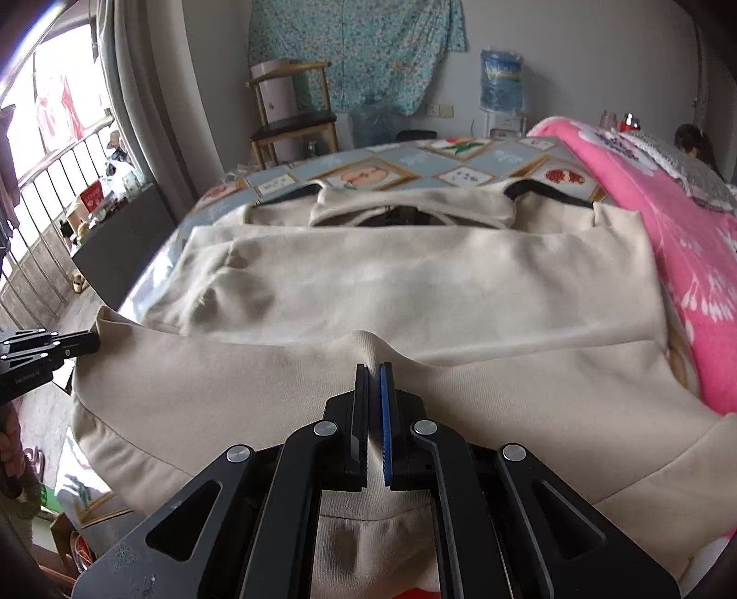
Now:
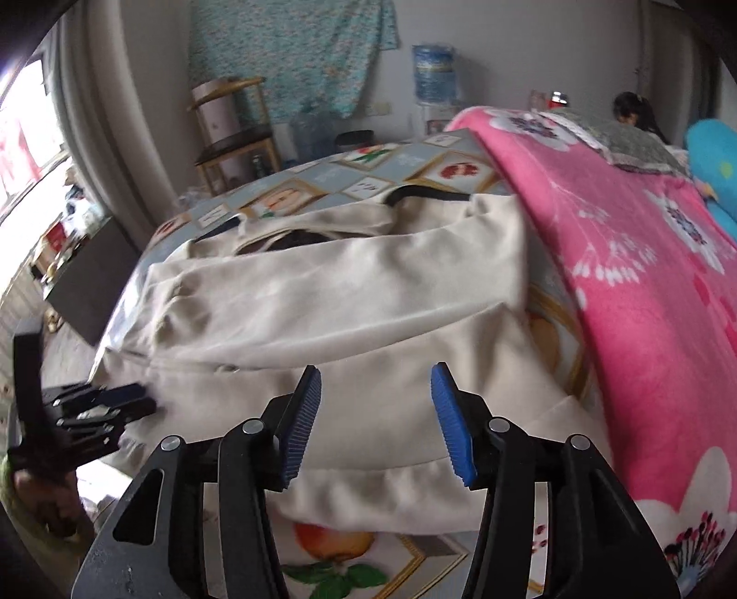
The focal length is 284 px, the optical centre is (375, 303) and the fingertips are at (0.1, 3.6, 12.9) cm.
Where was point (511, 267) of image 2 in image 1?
[651, 290]
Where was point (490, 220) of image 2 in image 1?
[617, 234]
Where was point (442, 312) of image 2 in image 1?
[601, 331]
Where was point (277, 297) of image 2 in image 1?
[379, 286]
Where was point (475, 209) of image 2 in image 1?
[600, 219]
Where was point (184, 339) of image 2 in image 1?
[234, 324]
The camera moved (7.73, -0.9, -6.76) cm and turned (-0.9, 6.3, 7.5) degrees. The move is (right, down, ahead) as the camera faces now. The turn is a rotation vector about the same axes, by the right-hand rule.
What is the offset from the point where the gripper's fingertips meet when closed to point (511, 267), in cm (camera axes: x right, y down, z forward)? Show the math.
Match in image 1: (651, 290)
Lens distortion: too large to triangulate
Depth ≈ 23.9 cm
Right of the camera ≈ 12.5 cm
Down from the camera ≈ -3.3 cm
From the fingertips = (right, down, depth) - fingertips = (12.5, -3.3, 23.9) - (0.1, 3.6, 12.9) = (12.4, -6.9, 11.0) cm
Between the fingers? no
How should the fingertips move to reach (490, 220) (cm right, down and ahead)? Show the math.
Match in image 1: (617, 234)
Lens distortion: too large to triangulate
Depth ≈ 28.7 cm
Right of the camera ≈ 12.7 cm
Down from the camera ≈ -9.2 cm
From the fingertips = (right, down, depth) - fingertips = (12.7, -9.2, 28.7) - (0.1, 3.6, 12.9) = (12.6, -12.8, 15.8) cm
Between the fingers? no
